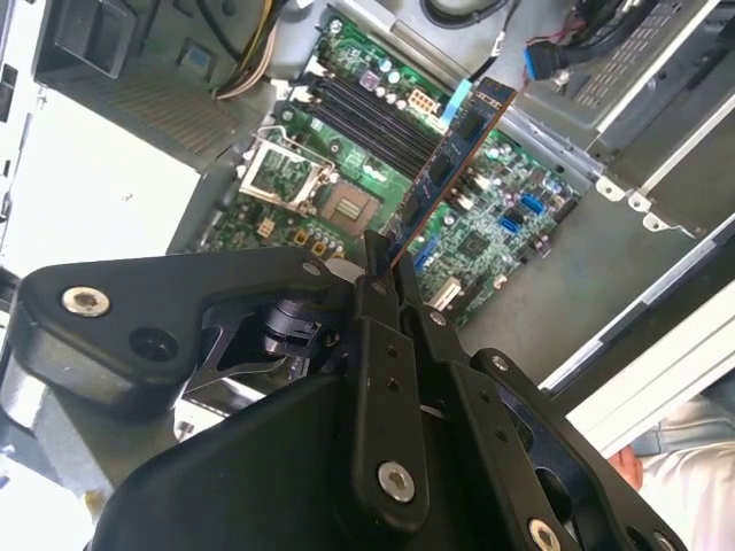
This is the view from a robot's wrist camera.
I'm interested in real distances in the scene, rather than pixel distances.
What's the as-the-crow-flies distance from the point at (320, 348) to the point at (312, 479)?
I'd say 4.9 centimeters.

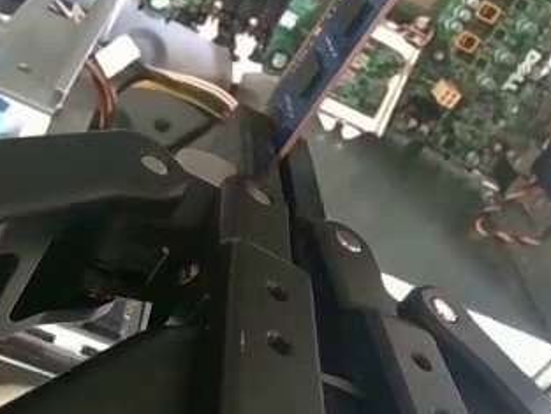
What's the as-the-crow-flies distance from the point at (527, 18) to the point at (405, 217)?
I'd say 13.2 centimeters.

